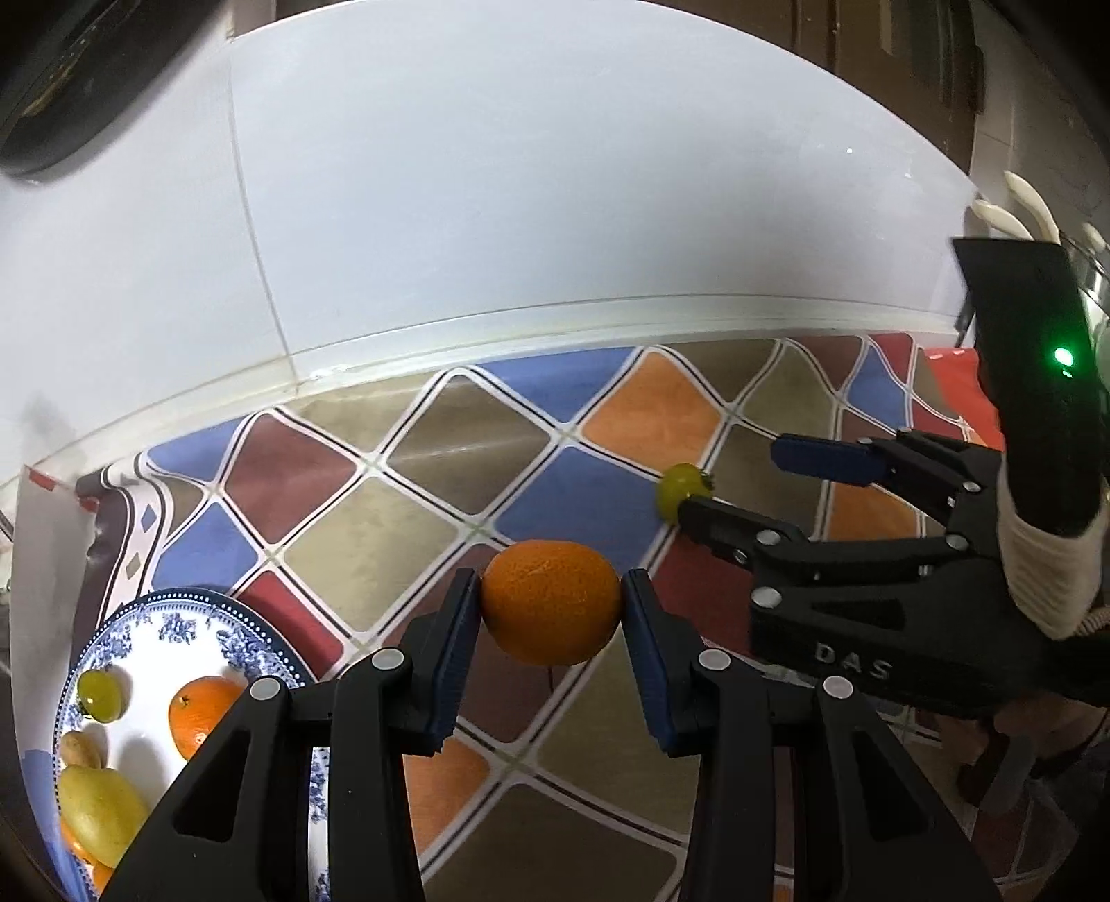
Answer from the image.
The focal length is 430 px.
How broad is the orange at <549, 596> (centimeters)? Answer in JSON. -> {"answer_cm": 3.6}
